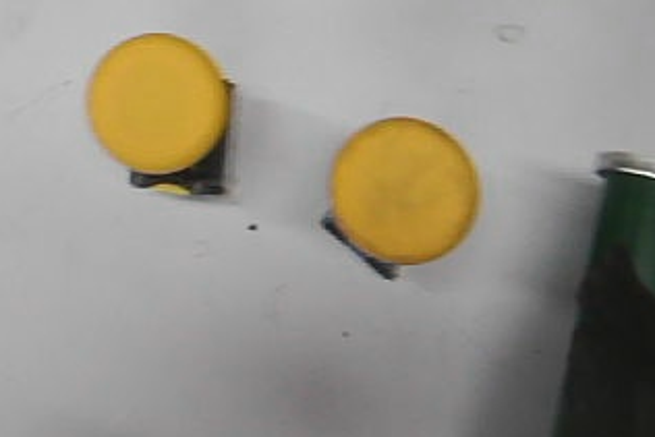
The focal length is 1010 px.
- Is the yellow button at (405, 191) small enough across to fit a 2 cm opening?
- No.
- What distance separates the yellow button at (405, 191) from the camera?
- Approximately 26.2 cm.
